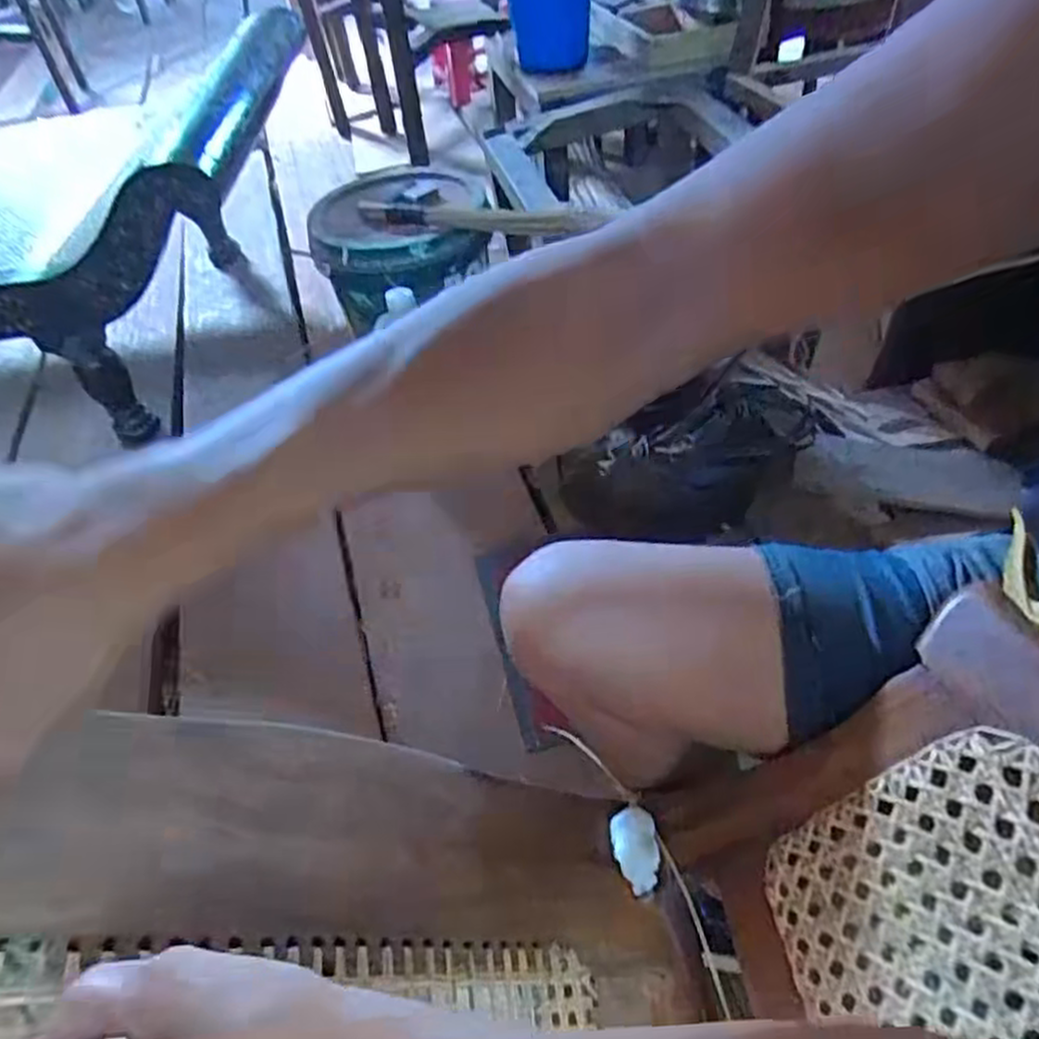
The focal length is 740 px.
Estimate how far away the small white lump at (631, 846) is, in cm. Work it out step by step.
Edges: (626, 806), (647, 897)
True size ≈ 6.5 cm
Apparent size = √((647 − 626)² + (897 − 806)²) = 93 px
Distance from the camera = focal length × true size / apparent size = 740 × 6.5 / 93 = 51.7 cm
